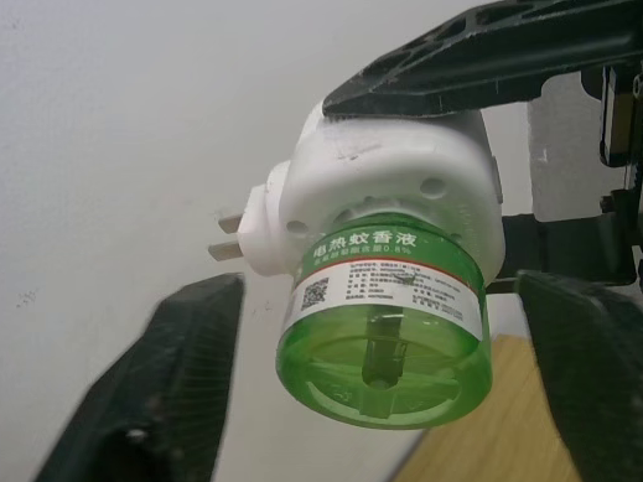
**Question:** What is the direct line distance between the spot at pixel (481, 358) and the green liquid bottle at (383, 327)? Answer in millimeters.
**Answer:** 21 mm.

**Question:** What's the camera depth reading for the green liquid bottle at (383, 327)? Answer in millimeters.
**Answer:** 84 mm.

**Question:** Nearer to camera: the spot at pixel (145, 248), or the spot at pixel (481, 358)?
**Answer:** The spot at pixel (481, 358).

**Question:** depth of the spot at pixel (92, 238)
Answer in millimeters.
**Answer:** 241 mm.

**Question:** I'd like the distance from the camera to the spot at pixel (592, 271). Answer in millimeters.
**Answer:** 129 mm.

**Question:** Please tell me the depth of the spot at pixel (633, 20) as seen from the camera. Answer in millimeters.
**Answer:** 90 mm.

